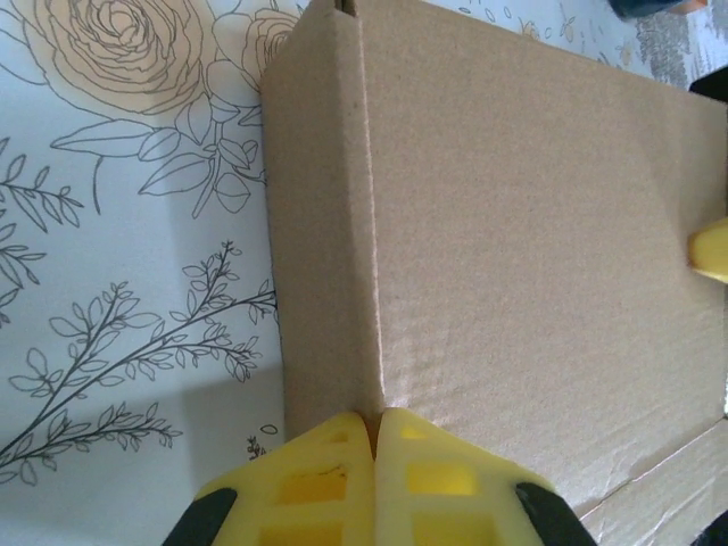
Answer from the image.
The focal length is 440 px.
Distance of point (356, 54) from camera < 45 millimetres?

No

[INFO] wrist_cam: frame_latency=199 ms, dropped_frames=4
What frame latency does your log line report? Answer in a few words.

199 ms

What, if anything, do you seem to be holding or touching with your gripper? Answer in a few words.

Seemingly the cardboard box's edge

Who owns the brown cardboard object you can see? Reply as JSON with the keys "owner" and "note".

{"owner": null, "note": "The photo doesn't show who owns it."}

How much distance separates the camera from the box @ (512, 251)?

119 millimetres

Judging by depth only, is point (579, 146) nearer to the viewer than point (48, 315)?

No

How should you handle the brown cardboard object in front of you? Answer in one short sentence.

Grip it gently so the cardboard doesn't crush or dent.

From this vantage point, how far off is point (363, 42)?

91 millimetres

